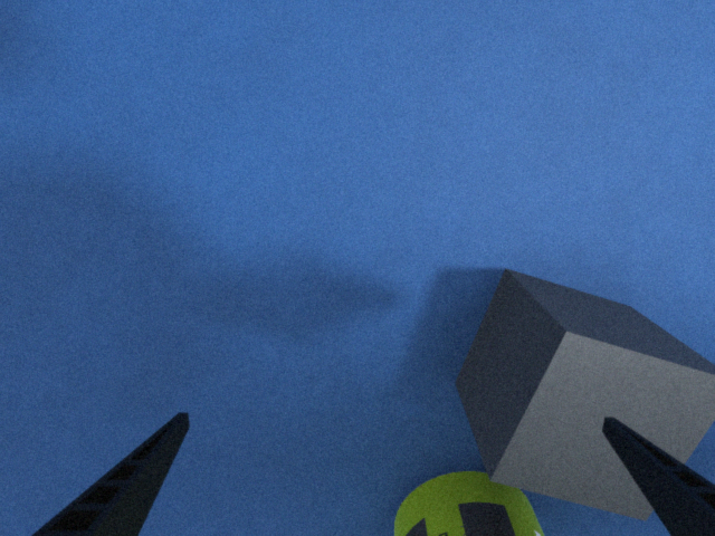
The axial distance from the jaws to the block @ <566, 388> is three centimetres.
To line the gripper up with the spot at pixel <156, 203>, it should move nine centimetres to the left and four centimetres up.
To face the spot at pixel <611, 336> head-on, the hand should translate seven centimetres to the right and one centimetre up.
